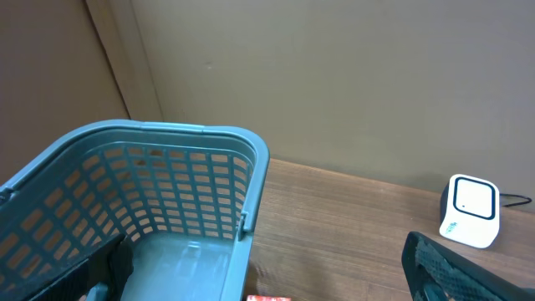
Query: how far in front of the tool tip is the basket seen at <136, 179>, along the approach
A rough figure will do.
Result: About 13 in.
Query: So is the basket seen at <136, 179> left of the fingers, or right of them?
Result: Left, judging by the image.
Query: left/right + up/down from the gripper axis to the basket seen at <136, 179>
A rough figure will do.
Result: Shift 9 in left and 7 in down.
